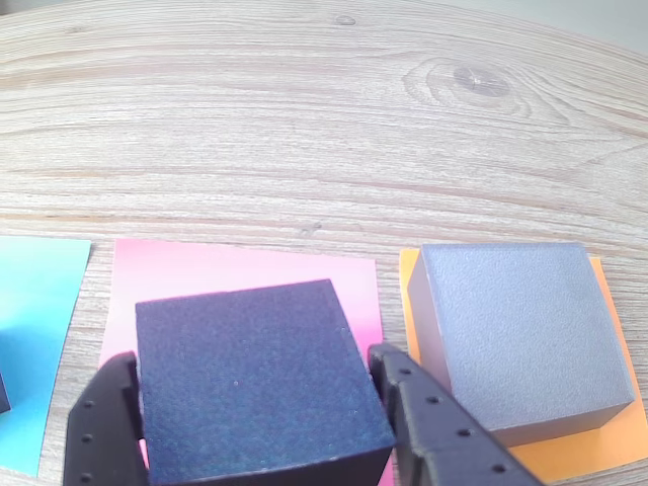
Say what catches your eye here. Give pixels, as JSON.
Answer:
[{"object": "orange paper square", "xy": [608, 450]}, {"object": "pink paper square", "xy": [234, 267]}, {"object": "dark navy-black square block", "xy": [258, 380]}, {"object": "larger dark grey square block", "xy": [516, 335]}]

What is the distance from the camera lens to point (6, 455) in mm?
219
